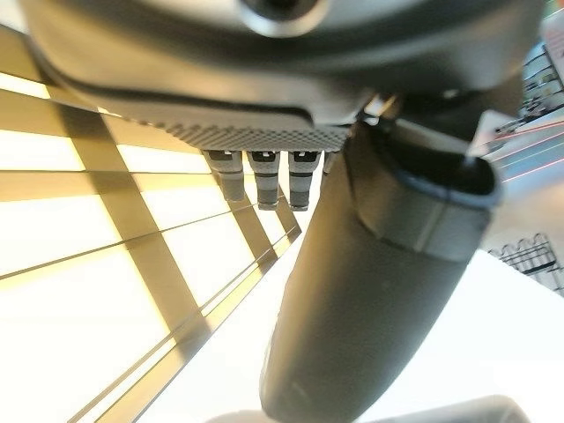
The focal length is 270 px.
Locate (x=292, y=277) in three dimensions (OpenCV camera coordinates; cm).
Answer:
(0.0, 1.6, 8.0)

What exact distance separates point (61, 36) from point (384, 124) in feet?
0.190

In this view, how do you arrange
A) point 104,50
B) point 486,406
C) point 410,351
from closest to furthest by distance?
1. point 104,50
2. point 410,351
3. point 486,406

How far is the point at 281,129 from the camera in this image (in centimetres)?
7.2

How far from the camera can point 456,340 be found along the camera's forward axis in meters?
0.293

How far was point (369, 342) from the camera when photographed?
6.8 cm

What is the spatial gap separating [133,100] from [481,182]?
0.073 meters

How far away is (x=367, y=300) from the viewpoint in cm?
6.3

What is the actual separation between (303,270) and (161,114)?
0.167 ft

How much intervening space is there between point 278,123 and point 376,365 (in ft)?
0.220

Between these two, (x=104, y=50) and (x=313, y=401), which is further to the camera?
(x=313, y=401)

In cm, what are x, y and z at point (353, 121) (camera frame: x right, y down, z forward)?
(1.4, -2.3, 6.1)

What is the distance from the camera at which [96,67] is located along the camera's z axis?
0.158ft

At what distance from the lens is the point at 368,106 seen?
0.182ft

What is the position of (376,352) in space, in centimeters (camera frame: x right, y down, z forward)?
(2.1, 3.3, 6.9)

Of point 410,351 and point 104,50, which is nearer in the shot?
point 104,50

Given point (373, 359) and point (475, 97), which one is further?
point (373, 359)

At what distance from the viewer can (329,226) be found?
6.4cm

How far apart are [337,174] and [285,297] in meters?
0.041

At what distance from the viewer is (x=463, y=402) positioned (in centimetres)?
22.2

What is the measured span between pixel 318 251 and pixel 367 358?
31 millimetres

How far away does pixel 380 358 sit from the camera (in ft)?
0.229

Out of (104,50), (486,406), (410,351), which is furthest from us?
(486,406)
